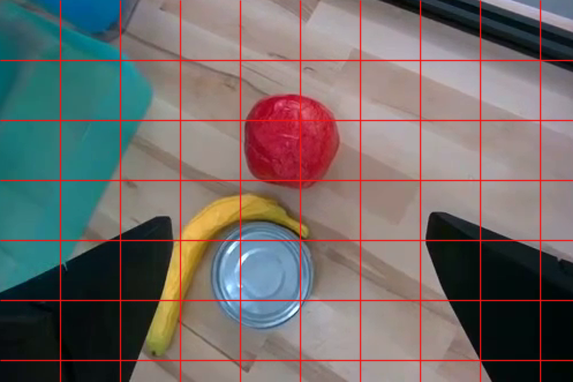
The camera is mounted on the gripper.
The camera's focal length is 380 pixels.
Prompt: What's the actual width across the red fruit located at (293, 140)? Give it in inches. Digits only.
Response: 2.9

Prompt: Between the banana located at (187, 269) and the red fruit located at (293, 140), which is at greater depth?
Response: banana

